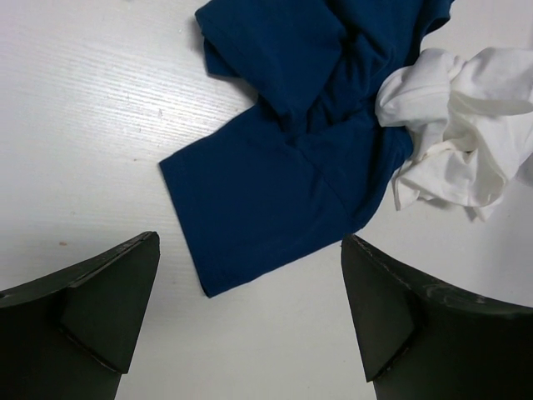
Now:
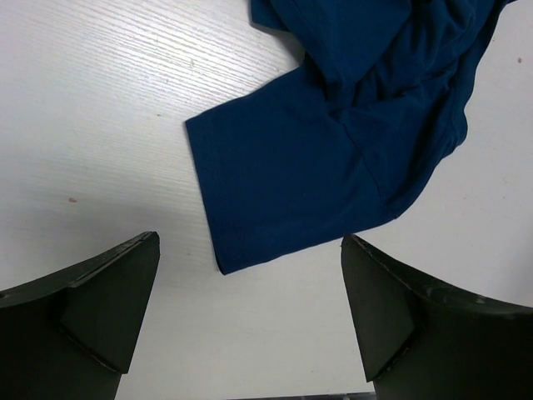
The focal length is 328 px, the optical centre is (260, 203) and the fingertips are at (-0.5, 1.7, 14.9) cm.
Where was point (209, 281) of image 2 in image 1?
[196, 306]
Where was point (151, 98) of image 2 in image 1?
[127, 146]
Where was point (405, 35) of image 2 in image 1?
[341, 69]
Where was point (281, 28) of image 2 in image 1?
[234, 75]
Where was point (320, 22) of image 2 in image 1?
[264, 67]
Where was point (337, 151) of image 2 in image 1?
[299, 173]
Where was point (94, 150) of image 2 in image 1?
[79, 196]
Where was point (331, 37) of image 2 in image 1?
[276, 78]
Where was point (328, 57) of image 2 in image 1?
[276, 95]
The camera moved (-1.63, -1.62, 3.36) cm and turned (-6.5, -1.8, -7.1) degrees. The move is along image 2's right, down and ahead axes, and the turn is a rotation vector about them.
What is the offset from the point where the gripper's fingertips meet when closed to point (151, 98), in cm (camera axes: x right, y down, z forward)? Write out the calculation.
In image 1: (127, 146)
Lens distortion: small
Without the rotation = (127, 146) rotated by (6.5, 1.8, 7.1) degrees = (146, 92)
Shift in y = 92 - 98 = -6 px, too small to triangulate
Depth ~ 27.4 cm
Right of the camera = (x - centre x) * depth / focal length = (151 - 260) * 27.4 / 328 = -9.1 cm
Down from the camera = (y - centre y) * depth / focal length = (98 - 203) * 27.4 / 328 = -8.8 cm
Offset = (right, down, depth) - fingertips = (-9.1, -8.8, 27.4) - (-0.5, 1.7, 14.9) = (-8.6, -10.5, 12.5) cm
Between the fingers? no
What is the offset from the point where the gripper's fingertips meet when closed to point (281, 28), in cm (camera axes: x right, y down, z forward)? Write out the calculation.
In image 1: (234, 75)
Lens distortion: small
Without the rotation = (234, 75) rotated by (6.5, 1.8, 7.1) degrees = (262, 28)
Shift in x = 262 - 281 = -19 px
Pixels from centre = 262 - 260 = 2 px
Depth = (focal length * move right - pixels from centre * move ahead) / shift = (328 * (-1.63) - 2 * 3.36) / (-19) = (-534.64 - 6.72) / (-19) = -541.36 / (-19) = 28.5 cm
Right of the camera = (x - centre x) * depth / focal length = (281 - 260) * 28.5 / 328 = 1.8 cm
Down from the camera = (y - centre y) * depth / focal length = (28 - 203) * 28.5 / 328 = -15.2 cm
Offset = (right, down, depth) - fingertips = (1.8, -15.2, 28.5) - (-0.5, 1.7, 14.9) = (2.3, -16.9, 13.6) cm
Between the fingers? no
